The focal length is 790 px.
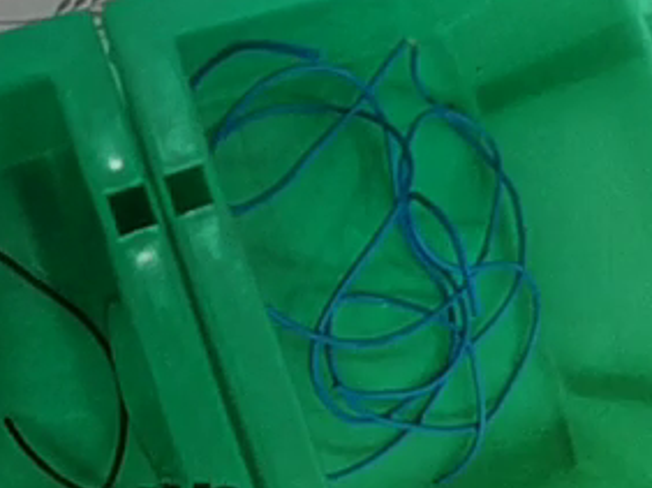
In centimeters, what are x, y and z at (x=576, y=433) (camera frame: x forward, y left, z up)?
(23.8, -8.0, -6.1)

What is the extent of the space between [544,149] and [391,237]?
1.92 inches

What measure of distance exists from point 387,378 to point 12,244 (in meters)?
0.107

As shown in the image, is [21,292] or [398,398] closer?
[21,292]

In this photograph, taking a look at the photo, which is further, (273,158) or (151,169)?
(273,158)

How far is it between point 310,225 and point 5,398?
92mm

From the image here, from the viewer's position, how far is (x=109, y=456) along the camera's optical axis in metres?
0.194

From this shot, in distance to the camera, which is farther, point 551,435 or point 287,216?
point 551,435

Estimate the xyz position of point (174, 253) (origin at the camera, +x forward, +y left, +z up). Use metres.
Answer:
(0.126, 0.024, -0.002)

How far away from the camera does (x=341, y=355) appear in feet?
0.707

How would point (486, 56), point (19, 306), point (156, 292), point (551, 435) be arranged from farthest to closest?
point (551, 435), point (486, 56), point (19, 306), point (156, 292)

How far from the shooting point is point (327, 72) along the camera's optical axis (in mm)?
214

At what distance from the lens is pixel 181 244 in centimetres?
12.5

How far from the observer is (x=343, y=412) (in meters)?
0.207

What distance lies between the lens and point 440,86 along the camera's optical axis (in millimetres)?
225

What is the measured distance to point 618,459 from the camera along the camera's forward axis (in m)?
0.222

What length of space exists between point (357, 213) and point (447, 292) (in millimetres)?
35

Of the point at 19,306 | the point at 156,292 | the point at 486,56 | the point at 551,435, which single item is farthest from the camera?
the point at 551,435

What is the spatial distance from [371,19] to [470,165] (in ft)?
0.256

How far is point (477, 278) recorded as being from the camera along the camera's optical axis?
229mm

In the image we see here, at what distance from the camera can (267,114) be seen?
0.689 feet

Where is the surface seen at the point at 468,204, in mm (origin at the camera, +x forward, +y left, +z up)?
(230, -42, 11)

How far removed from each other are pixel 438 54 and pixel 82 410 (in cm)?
13.8
